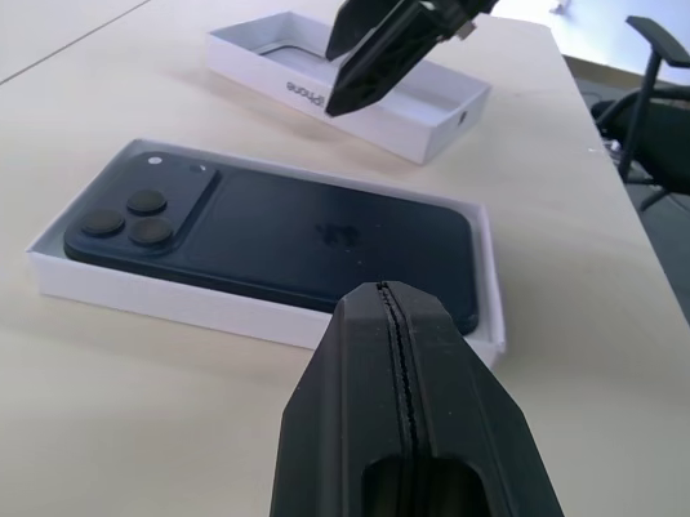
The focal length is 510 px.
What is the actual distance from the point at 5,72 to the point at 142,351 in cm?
25.5

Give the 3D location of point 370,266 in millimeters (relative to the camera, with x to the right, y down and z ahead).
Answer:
(9, 3, 189)

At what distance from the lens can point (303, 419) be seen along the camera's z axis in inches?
2.61

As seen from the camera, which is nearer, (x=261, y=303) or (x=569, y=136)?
(x=261, y=303)

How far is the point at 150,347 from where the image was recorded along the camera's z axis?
18.4cm

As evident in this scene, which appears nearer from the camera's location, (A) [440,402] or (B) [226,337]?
(A) [440,402]

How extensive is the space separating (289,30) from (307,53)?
1.03 inches

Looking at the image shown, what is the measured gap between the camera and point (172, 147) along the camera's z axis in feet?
0.754

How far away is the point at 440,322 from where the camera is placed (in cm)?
7.7

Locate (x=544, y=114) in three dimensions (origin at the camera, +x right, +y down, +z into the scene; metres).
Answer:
(0.156, -0.113, 0.398)

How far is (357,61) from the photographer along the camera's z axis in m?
0.264

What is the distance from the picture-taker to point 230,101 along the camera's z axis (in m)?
0.333

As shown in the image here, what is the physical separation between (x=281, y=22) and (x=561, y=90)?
24.6cm

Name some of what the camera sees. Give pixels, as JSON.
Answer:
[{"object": "phone", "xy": [271, 234]}]

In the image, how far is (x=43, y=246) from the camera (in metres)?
0.178

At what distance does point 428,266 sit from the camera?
7.69 inches

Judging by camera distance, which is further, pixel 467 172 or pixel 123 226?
pixel 467 172

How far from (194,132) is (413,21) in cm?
13.9
